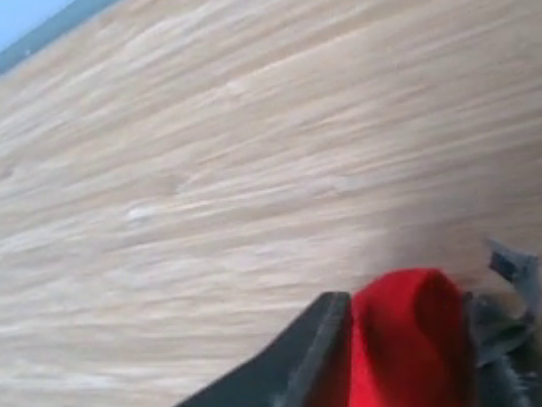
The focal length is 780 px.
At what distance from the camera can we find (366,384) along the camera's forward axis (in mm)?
165

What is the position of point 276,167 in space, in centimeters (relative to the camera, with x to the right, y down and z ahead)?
(0.2, -0.8, 18.5)

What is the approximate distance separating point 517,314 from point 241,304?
8.4cm

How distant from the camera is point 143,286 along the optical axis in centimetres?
24.0

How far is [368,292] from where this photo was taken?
0.157 metres

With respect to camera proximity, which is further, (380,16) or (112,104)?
(112,104)

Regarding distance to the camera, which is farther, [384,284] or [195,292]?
[195,292]

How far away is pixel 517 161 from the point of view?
0.441 feet

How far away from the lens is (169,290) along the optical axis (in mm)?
229

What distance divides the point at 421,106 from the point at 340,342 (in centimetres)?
5.1

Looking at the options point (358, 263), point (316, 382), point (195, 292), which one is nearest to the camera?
point (316, 382)

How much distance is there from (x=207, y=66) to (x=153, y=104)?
26mm

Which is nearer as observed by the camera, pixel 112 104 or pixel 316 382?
pixel 316 382

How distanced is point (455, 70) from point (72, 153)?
0.489 ft

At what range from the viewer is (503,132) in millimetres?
136

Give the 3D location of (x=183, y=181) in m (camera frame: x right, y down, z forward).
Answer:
(-0.022, -0.006, 0.214)

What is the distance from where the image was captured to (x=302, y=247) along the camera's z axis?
0.598 feet

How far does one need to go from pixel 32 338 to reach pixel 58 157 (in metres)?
0.080

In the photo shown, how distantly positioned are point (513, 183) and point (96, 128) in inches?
5.65

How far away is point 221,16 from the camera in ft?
0.623

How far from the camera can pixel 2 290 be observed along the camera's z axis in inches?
12.52

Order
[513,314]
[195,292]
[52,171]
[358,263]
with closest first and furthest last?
[513,314], [358,263], [195,292], [52,171]

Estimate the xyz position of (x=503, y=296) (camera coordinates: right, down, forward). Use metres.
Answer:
(0.044, 0.018, 0.142)
